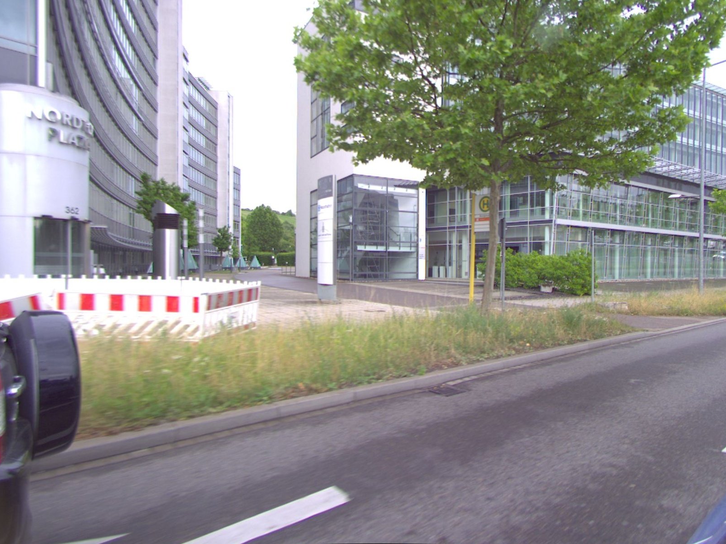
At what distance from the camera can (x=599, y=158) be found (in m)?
10.8

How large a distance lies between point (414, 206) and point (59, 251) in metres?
24.6

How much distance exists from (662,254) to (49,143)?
45.7 metres

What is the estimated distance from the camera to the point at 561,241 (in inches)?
1413

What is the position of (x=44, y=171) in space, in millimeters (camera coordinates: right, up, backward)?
(-10496, 3212, -15295)

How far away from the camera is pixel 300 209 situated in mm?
43960

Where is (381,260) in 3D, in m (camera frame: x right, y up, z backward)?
(1.57, 0.91, -36.66)

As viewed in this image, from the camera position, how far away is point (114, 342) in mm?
5625

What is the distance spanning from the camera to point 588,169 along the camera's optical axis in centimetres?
1126

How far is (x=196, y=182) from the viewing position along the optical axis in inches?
3194

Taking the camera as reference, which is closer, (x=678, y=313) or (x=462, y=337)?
(x=462, y=337)

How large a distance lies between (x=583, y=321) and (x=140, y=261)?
54.4 metres

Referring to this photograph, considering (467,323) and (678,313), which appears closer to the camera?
(467,323)

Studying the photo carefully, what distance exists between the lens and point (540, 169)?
11.3 m

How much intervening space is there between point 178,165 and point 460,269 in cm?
4591

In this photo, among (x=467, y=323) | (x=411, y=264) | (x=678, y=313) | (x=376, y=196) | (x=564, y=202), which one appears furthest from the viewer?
(x=376, y=196)

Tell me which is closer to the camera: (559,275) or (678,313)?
(678,313)

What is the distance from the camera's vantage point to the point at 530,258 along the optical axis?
2619 cm

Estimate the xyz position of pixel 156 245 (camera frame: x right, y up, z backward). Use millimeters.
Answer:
(-10849, 1345, -24244)

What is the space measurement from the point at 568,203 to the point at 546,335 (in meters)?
25.9

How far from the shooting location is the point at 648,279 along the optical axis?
1392 inches

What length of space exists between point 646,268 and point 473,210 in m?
34.7

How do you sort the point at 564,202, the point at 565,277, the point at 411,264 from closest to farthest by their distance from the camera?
the point at 565,277 < the point at 564,202 < the point at 411,264
